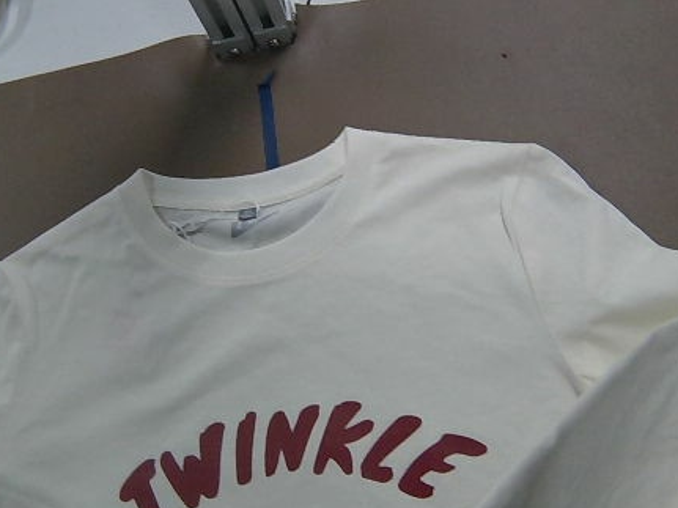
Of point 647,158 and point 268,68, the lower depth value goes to point 647,158.
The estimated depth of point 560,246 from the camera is 49 centimetres.
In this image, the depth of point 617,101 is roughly 51 centimetres.
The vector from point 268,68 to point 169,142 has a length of 10 centimetres.
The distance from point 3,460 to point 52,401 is 5 centimetres.
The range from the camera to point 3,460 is 51 centimetres.
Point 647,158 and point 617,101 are 5 centimetres apart.
